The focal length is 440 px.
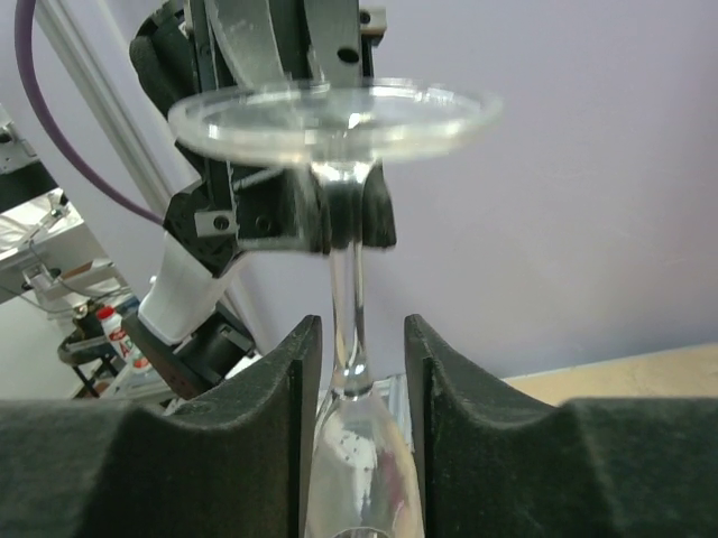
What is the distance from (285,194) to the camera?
0.16 meters

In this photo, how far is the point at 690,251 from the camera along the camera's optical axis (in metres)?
0.62

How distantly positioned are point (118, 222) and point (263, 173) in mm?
786

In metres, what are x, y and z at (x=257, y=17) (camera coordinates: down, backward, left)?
(-0.088, -0.149, 0.037)

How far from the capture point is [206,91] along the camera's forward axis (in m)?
0.17

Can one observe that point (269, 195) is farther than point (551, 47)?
No

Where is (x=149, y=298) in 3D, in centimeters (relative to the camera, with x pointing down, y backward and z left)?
(2.3, -42.9, 21.2)

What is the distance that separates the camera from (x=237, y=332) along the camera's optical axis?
0.51 metres

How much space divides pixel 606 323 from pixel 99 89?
0.80m

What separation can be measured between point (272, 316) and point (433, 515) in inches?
28.20

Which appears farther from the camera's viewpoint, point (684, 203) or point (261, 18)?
point (684, 203)

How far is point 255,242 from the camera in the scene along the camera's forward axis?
0.16 m

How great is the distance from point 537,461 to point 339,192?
72mm

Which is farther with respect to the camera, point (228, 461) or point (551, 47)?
point (551, 47)

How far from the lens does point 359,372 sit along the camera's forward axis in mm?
132

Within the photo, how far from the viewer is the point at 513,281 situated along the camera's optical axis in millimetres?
675

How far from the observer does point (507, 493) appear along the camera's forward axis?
0.05m

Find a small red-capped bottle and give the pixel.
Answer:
[112,333]
